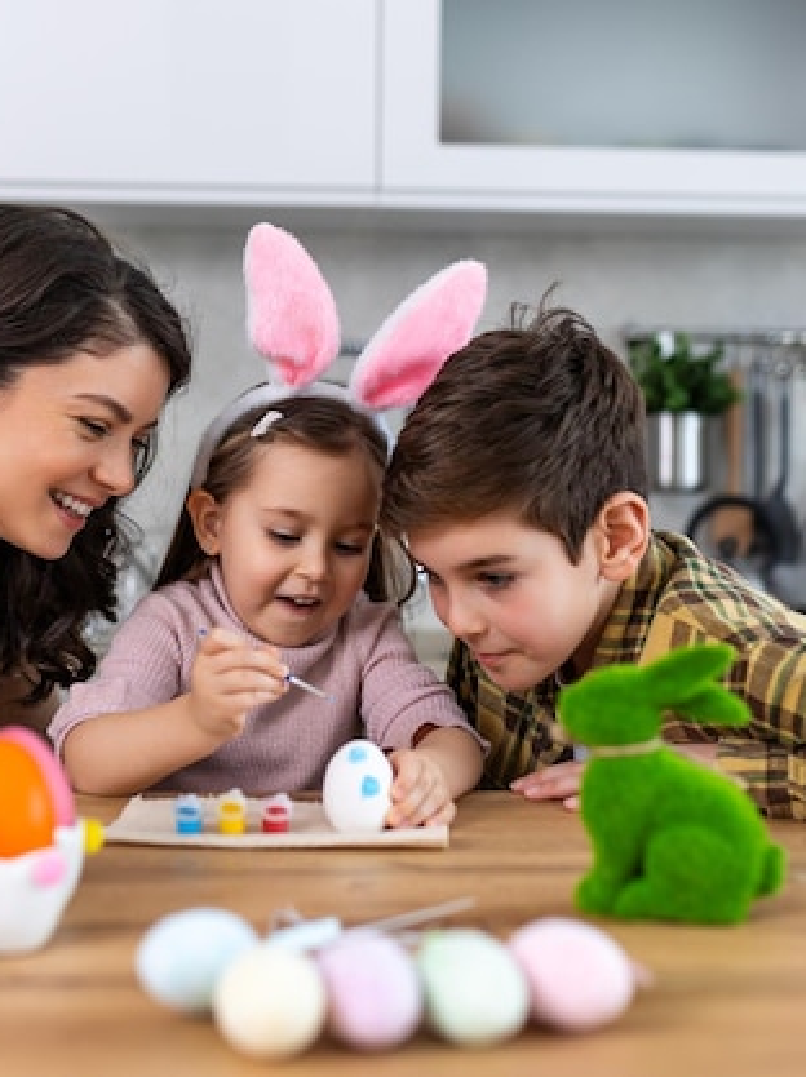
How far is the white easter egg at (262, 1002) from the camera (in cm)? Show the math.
Endpoints: (212, 1002), (327, 1001)
Actual size ≈ 4.8 cm
Apparent size = sqrt((327 - 212)^2 + (1002 - 1001)^2) = 115 px
Focal length ≈ 1780 px
Depth = focal length * actual size / apparent size = 1780 * 4.8 / 115 = 74.3 cm
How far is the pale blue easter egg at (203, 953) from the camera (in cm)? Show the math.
Endpoints: (226, 910), (158, 1003)
Actual size ≈ 5.0 cm
Apparent size = sqrt((226 - 158)^2 + (1003 - 910)^2) = 115 px
Depth = focal length * actual size / apparent size = 1780 * 5.0 / 115 = 77.4 cm
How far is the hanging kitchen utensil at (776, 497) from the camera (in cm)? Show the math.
Endpoints: (780, 376), (791, 563)
Actual size ≈ 31.0 cm
Apparent size = sqrt((791 - 780)^2 + (563 - 376)^2) = 187 px
Depth = focal length * actual size / apparent size = 1780 * 31.0 / 187 = 295.1 cm
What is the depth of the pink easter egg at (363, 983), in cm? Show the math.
Endpoints: (369, 931), (369, 1050)
Actual size ≈ 5.0 cm
Apparent size = 1050 - 931 = 119 px
Depth = focal length * actual size / apparent size = 1780 * 5.0 / 119 = 74.8 cm
